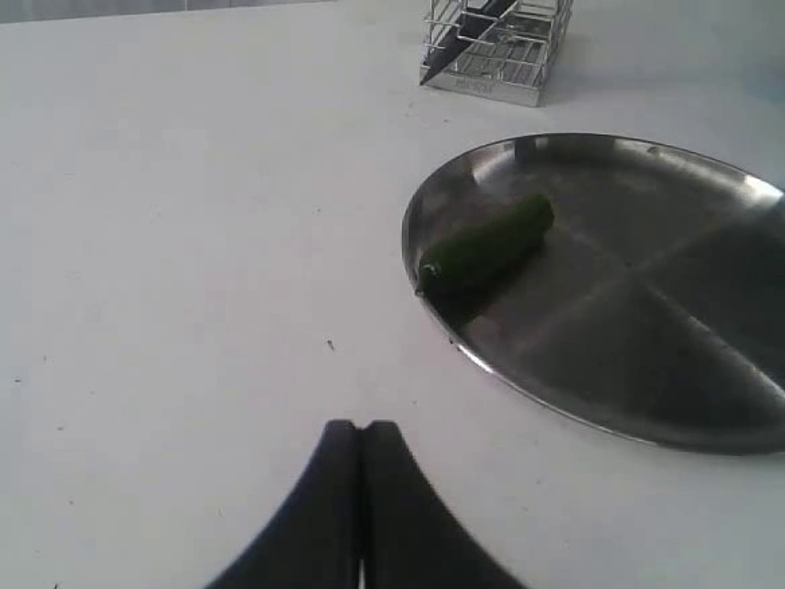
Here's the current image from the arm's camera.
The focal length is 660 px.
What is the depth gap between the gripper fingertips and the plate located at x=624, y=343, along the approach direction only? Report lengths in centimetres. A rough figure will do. around 20 centimetres
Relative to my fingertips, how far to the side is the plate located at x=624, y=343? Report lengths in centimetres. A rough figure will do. right by 13 centimetres
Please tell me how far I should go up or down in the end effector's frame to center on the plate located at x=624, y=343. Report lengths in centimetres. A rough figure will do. down by 7 centimetres
